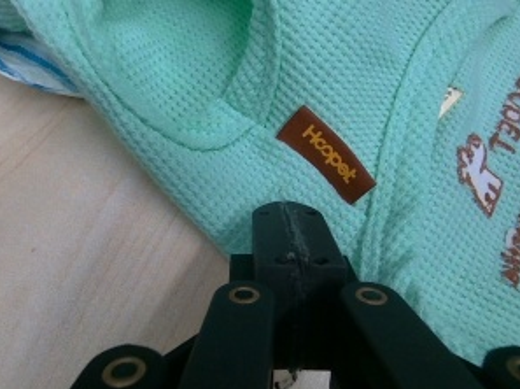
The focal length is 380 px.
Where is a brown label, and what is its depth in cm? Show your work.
Pixel: (310, 137)
Edges: (289, 119), (366, 191)
Size in pixels = sqrt((366 - 289)**2 + (191 - 119)**2) = 105 px
Real size ~ 2.7 cm
Depth = focal length * real size / size in pixels = 380 * 2.7 / 105 = 9.8 cm
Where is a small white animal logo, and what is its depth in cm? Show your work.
Pixel: (478, 177)
Edges: (464, 146), (494, 209)
Size in pixels = sqrt((494 - 464)**2 + (209 - 146)**2) = 70 px
Real size ~ 1.9 cm
Depth = focal length * real size / size in pixels = 380 * 1.9 / 70 = 10.3 cm
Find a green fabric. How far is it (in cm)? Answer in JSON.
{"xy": [196, 72], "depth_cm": 10.1}
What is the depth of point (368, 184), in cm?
9.7
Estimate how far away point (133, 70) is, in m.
0.10
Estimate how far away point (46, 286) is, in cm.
10.6
